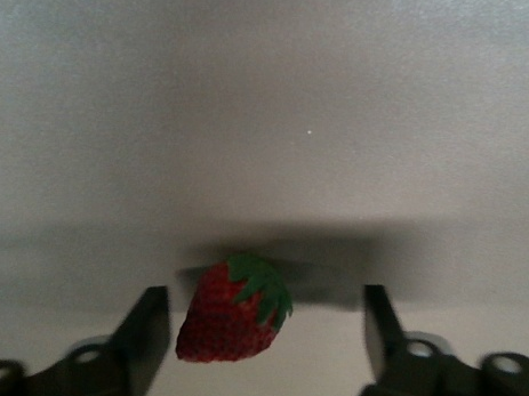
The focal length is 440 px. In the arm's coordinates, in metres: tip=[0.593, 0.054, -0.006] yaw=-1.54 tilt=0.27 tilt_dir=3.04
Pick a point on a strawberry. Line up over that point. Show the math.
Strawberry: pixel (240, 307)
Where the gripper would land: (266, 301)
Offset right in the picture: about -0.005 m
Offset up in the picture: about 0.018 m
Picture right, in the arm's axes = (cos(yaw), sin(yaw)) = (cos(-1.54), sin(-1.54)) = (0.031, -1.000)
Picture up, in the arm's axes = (-sin(yaw), cos(yaw)) = (1.000, 0.031)
Move = offset right * picture right + offset up * picture up = -0.005 * (0.031, -1.000) + 0.018 * (1.000, 0.031) = (0.018, 0.006) m
Target = tip + move = (0.593, 0.054) + (0.018, 0.006) = (0.611, 0.060) m
Length of the move = sqrt(0.018^2 + 0.006^2) = 0.019 m
Lined up already (within 0.02 m)? 0.019 < 0.02, so yes
